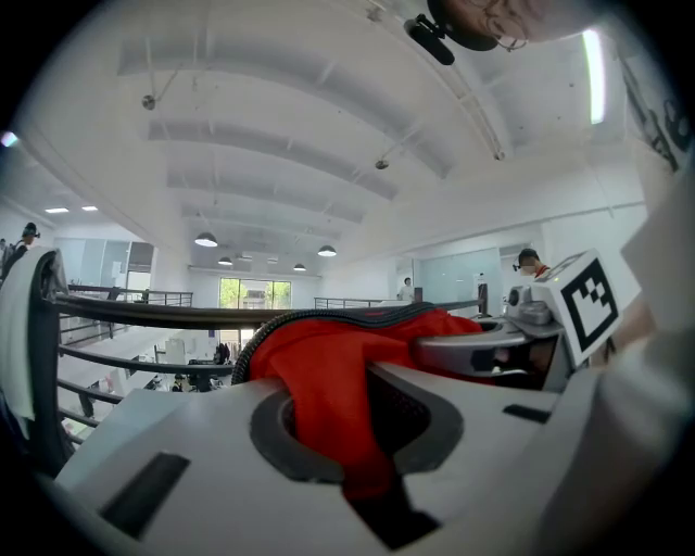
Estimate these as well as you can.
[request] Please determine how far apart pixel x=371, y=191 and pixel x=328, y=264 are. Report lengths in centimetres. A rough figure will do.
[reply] Looks like 357 cm.
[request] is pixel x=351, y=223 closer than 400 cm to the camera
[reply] No
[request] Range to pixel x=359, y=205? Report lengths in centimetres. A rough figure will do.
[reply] Roughly 458 cm.
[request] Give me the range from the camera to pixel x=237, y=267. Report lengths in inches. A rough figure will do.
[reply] The camera is 231 in from pixel x=237, y=267.
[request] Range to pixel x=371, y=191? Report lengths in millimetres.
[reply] Looks like 3660 mm.
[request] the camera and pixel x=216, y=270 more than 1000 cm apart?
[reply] No
